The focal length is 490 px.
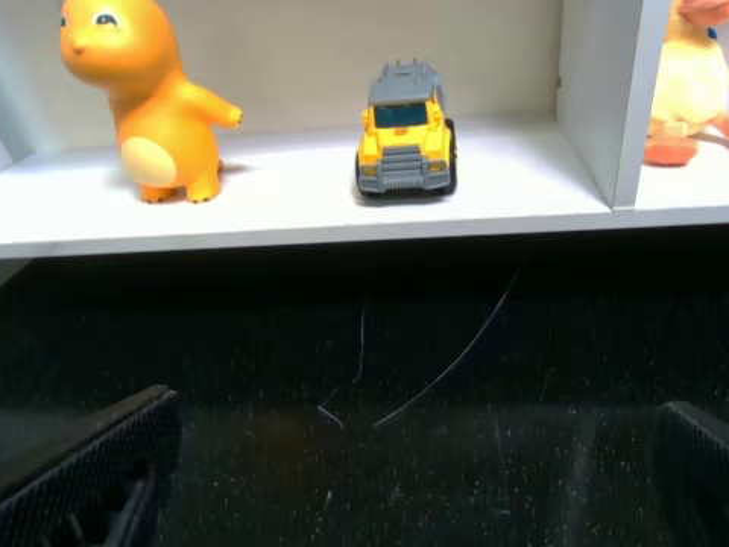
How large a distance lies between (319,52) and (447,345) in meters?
0.28

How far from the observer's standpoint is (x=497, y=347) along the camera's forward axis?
1.077ft

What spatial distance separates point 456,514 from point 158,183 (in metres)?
0.29

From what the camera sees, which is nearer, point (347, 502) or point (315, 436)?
point (347, 502)

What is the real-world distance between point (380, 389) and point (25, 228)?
0.28 metres

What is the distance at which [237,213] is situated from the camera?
0.34m

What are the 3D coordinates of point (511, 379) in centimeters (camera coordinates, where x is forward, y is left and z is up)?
(30.3, -9.2, -6.6)

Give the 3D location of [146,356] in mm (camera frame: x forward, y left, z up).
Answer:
(373, 161, -62)

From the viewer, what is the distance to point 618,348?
31.1 centimetres

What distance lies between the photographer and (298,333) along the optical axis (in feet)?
1.21

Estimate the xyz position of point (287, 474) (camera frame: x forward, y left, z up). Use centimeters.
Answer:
(26.8, 4.1, -10.9)

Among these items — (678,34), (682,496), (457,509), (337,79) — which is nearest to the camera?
(682,496)

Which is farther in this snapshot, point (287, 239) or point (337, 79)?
point (337, 79)

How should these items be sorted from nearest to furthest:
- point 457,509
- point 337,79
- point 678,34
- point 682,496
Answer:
point 682,496 < point 457,509 < point 678,34 < point 337,79

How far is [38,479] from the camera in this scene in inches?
2.70

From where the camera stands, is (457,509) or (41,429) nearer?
(457,509)

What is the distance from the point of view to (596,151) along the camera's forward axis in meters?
0.31

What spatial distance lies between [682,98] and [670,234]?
5.03 inches

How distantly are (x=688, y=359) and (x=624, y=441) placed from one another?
3.25 inches

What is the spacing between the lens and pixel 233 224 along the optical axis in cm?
32.9

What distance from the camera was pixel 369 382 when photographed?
0.32 meters

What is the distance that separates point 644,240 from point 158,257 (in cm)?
44.8

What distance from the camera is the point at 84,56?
29.0 centimetres
